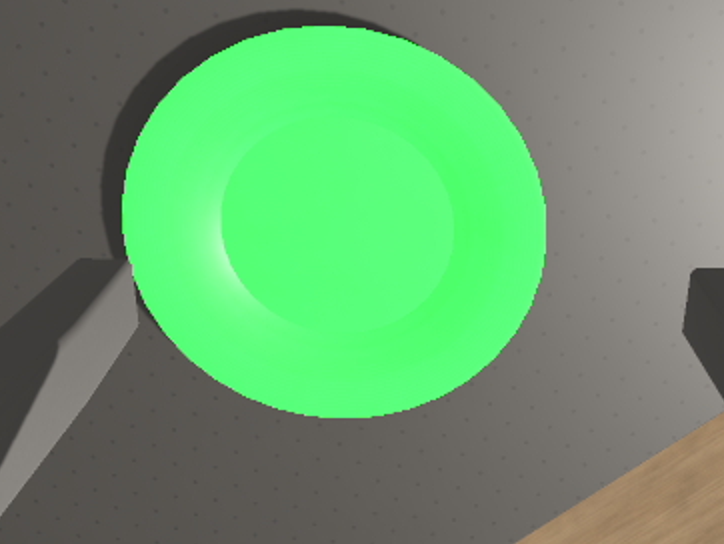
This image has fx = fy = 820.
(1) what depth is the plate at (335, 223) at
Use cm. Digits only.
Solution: 37.6
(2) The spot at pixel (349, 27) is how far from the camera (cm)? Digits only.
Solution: 34.1
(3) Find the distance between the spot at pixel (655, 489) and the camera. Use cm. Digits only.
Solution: 85.5
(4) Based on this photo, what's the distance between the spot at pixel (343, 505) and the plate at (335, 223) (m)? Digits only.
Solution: 0.163
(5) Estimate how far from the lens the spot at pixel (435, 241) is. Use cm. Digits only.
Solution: 37.5
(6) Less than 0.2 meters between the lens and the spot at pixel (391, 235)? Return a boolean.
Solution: false
